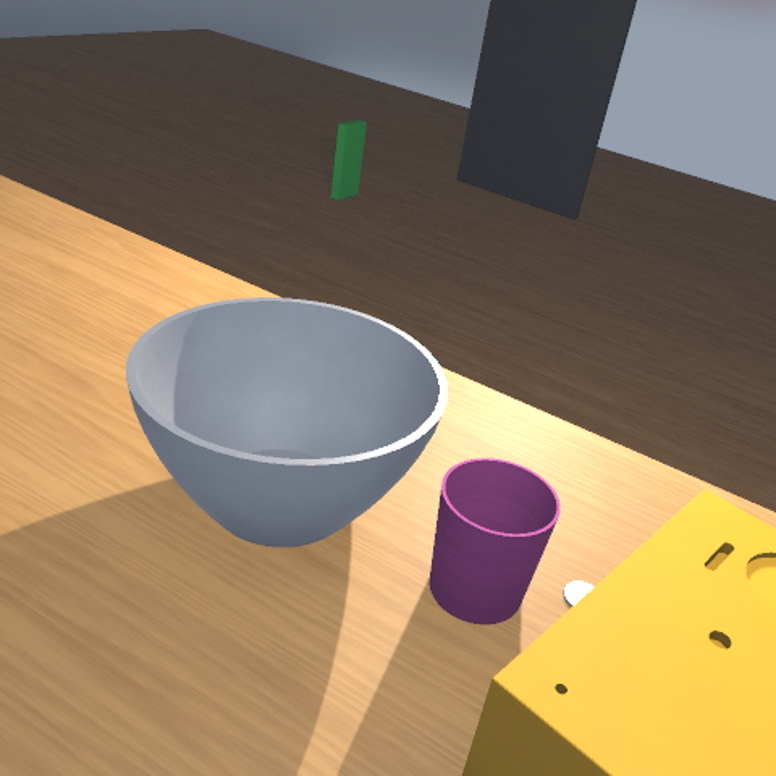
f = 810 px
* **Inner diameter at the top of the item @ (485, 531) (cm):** 6 centimetres
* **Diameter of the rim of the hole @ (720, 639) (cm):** 1 centimetre
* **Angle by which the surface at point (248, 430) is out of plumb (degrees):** 34°
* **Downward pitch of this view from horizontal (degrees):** 31°
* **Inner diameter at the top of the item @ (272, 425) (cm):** 17 centimetres
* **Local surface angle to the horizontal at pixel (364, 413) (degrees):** 61°
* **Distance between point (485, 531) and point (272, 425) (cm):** 19 centimetres
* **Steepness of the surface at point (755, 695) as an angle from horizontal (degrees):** 0°
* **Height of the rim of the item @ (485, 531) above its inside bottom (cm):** 7 centimetres
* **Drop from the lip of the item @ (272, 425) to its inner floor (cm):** 9 centimetres
